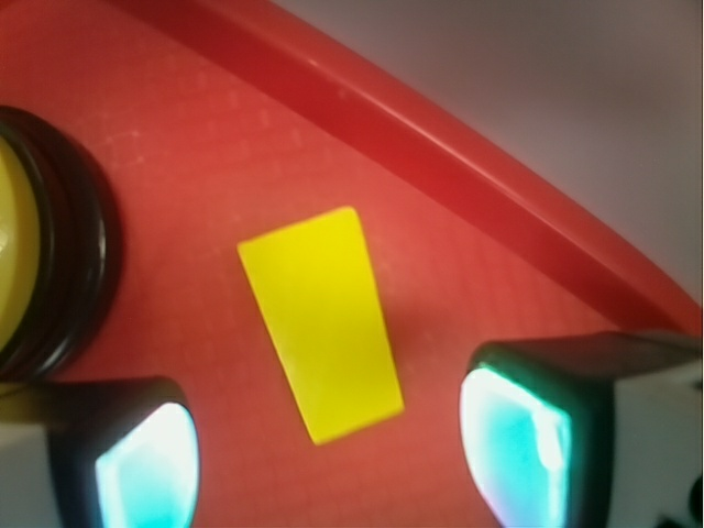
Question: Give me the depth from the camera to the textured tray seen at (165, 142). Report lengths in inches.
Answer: 4.3 inches.

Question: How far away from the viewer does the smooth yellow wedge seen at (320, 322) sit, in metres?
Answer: 0.096 metres.

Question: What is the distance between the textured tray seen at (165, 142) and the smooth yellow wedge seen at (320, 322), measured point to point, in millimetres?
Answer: 73 millimetres.

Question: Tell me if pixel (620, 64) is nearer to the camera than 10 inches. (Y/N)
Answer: Y.

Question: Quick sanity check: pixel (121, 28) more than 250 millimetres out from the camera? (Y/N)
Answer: N.

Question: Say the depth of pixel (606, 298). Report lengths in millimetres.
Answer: 118 millimetres.

